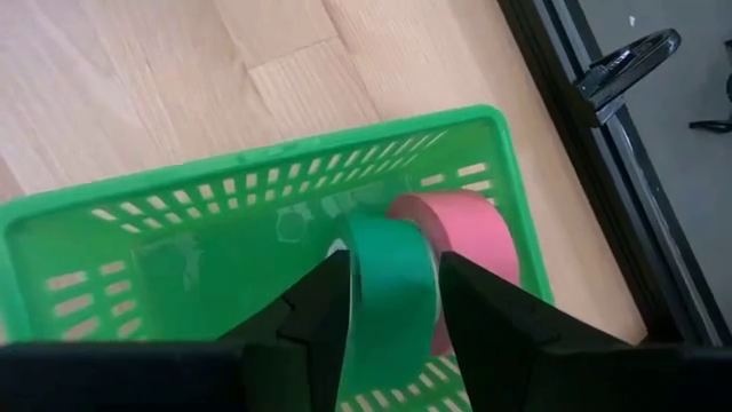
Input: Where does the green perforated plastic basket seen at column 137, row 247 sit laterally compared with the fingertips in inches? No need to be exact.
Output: left 4 inches
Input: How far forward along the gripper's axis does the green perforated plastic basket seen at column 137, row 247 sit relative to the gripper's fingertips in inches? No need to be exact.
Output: 1 inch
